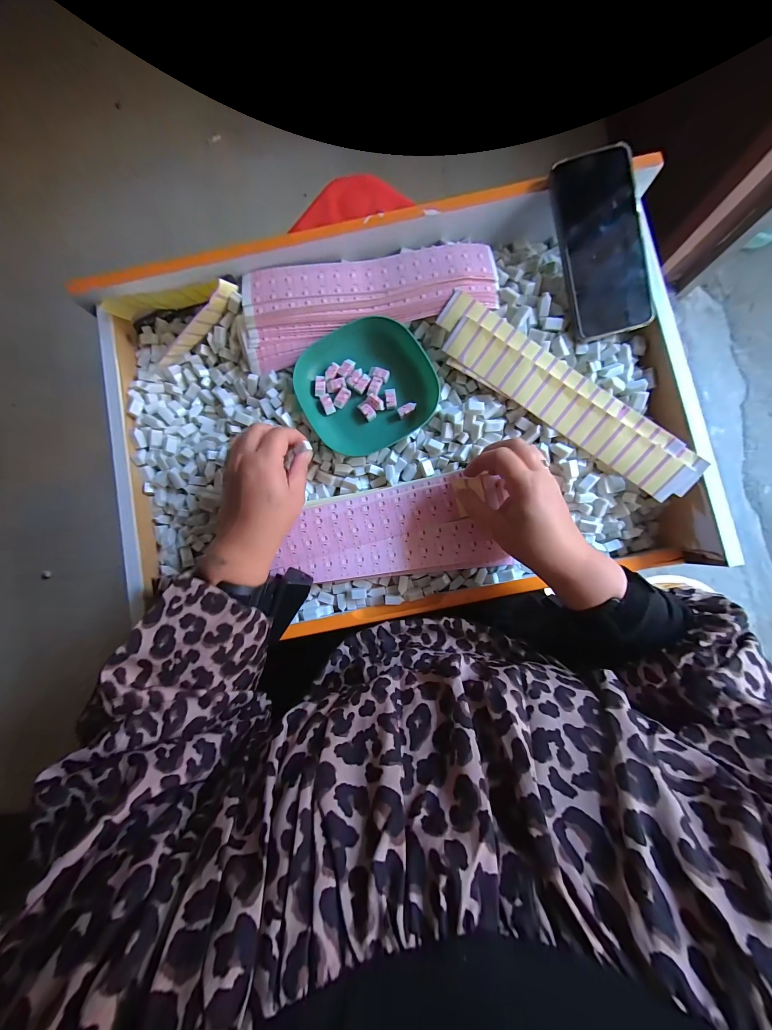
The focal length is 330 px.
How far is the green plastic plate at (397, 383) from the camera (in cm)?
35.4
